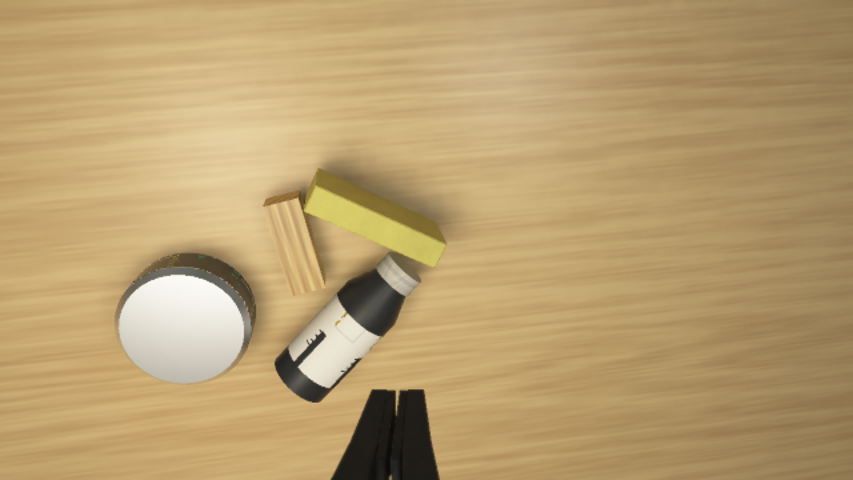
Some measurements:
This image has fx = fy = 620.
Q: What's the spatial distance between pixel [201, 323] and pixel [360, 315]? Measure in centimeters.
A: 10.2
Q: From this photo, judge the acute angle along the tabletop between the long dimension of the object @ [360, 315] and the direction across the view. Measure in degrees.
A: 47
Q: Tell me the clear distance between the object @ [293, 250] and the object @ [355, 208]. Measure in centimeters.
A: 0.4
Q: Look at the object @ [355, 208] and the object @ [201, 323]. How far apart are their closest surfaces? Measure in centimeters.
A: 7.3
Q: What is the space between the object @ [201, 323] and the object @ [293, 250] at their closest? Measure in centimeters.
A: 2.8
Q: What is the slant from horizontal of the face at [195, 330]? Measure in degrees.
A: 0
